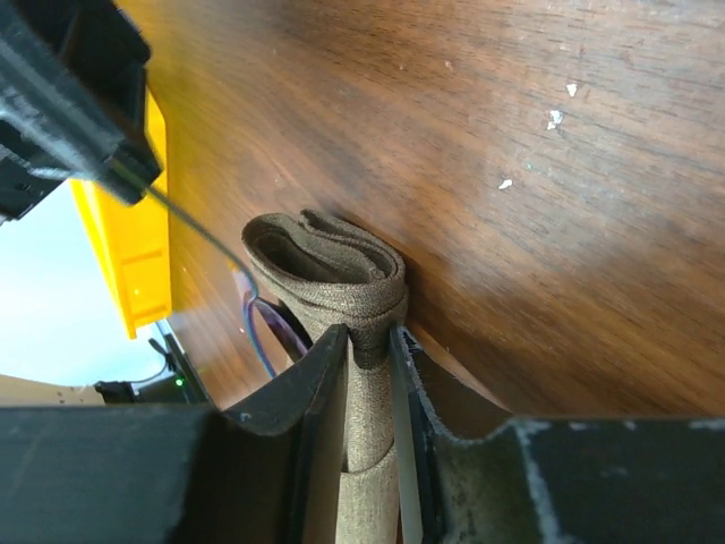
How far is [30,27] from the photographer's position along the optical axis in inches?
3.98

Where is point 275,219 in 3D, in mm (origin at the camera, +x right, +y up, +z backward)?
(-38, 23, -175)

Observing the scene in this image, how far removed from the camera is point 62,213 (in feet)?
2.20

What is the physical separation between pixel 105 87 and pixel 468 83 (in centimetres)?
12.2

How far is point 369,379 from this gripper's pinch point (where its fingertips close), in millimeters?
16

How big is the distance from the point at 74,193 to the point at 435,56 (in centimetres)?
68.4

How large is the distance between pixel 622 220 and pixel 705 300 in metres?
0.02

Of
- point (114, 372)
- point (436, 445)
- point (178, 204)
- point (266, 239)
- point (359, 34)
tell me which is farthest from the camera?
point (114, 372)

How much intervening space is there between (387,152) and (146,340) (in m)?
0.89

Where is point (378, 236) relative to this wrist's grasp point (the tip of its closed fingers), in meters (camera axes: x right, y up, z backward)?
(0.004, 0.033, -0.012)

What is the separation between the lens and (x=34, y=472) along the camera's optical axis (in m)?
0.03

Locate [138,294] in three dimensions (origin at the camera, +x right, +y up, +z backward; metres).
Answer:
(-0.268, -0.017, -0.510)

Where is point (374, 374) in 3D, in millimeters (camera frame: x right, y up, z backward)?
(1, -32, -149)

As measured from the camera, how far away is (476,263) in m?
0.13

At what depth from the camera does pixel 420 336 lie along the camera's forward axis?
16.0cm

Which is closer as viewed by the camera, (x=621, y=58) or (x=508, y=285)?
(x=621, y=58)

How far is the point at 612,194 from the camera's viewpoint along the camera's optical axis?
9.1 centimetres

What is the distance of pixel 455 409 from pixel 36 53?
0.12 m

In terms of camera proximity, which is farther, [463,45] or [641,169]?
[463,45]

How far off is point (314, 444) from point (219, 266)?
29.1cm

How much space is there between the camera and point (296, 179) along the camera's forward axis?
20.1cm

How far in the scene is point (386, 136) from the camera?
0.14 m

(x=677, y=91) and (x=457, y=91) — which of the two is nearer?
(x=677, y=91)

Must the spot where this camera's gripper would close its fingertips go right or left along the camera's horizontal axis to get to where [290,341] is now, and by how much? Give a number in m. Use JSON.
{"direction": "left", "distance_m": 0.033}

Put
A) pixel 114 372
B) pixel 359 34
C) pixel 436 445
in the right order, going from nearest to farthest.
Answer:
pixel 436 445 < pixel 359 34 < pixel 114 372

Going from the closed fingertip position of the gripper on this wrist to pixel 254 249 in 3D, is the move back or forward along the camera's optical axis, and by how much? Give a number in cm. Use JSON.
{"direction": "forward", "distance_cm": 1.9}

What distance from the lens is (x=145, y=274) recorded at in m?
0.49
